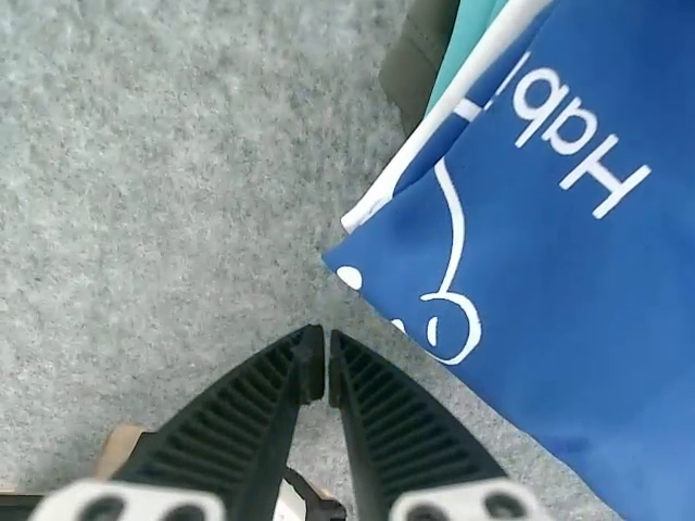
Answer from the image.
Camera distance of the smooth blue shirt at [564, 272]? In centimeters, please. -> 15.1 cm
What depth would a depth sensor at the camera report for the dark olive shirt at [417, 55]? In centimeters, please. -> 16.8 cm
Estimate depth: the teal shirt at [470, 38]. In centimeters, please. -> 15.0 cm
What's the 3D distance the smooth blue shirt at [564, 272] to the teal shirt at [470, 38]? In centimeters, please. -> 7.7 cm
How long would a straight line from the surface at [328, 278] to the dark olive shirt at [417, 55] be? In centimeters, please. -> 10.2 cm
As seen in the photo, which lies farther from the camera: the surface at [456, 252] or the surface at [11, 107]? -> the surface at [11, 107]
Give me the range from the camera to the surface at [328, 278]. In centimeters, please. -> 22.3 cm
